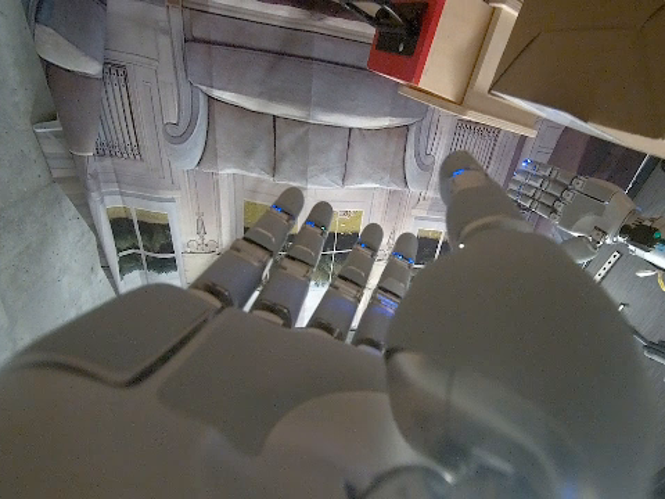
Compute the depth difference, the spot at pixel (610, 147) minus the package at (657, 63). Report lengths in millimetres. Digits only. 789
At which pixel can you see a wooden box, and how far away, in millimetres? (457, 50), 324 millimetres
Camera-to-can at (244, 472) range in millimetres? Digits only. not in this picture
